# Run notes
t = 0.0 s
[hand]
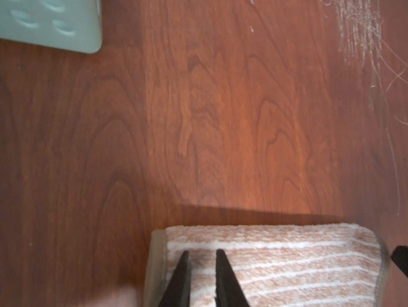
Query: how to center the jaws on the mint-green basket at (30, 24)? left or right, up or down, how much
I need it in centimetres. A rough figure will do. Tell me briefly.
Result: Slide 8 cm to the left and 10 cm up.
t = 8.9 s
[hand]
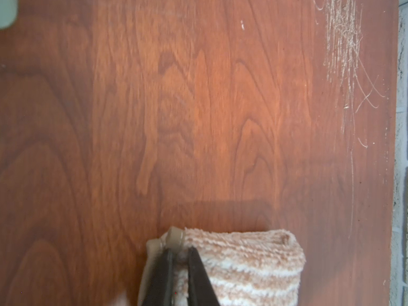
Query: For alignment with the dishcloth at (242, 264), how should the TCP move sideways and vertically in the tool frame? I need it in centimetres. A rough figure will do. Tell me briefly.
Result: 3 cm to the right and 1 cm down.
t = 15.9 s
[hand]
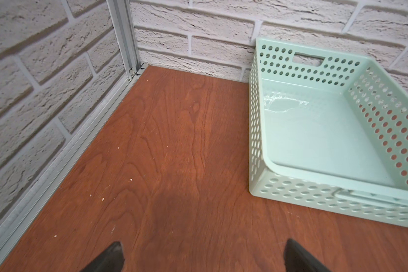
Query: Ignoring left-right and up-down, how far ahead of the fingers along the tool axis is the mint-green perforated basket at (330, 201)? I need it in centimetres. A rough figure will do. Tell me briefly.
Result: Approximately 9 cm.
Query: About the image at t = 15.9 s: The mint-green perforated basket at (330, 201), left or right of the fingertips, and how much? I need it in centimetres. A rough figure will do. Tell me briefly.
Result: About 16 cm to the right, I think.
